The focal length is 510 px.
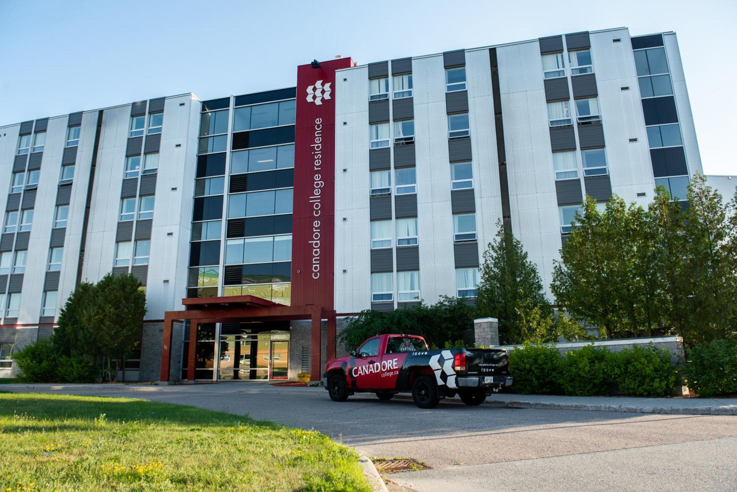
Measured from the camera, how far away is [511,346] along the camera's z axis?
16656mm

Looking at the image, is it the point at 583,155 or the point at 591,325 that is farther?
the point at 583,155

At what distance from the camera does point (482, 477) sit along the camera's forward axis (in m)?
5.58

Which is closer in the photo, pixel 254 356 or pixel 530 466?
pixel 530 466

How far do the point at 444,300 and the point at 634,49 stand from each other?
17.6 m

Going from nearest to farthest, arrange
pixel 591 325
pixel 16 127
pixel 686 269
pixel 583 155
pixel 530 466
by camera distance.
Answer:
pixel 530 466
pixel 686 269
pixel 591 325
pixel 583 155
pixel 16 127

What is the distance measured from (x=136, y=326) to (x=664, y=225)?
26156 mm

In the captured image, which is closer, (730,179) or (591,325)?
(591,325)

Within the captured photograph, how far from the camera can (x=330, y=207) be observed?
2941cm

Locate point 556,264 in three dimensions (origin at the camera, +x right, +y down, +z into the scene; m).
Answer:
(9.09, 0.87, 24.50)

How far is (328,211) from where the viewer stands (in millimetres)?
29375

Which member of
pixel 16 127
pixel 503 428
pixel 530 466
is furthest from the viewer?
pixel 16 127

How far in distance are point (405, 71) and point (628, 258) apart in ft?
62.9

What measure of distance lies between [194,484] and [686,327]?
595 inches

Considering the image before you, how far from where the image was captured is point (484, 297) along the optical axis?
67.9 feet

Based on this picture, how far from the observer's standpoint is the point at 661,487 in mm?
4910

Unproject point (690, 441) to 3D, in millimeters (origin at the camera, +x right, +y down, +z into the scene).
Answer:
(4530, 2757, 7133)

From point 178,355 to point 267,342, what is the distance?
527 cm

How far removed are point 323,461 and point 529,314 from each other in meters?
15.3

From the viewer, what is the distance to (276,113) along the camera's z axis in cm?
3288

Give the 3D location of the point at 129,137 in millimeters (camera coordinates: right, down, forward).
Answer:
(-16314, -7396, 34562)

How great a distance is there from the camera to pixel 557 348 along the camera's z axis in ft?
50.1

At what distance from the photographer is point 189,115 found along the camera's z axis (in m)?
33.5
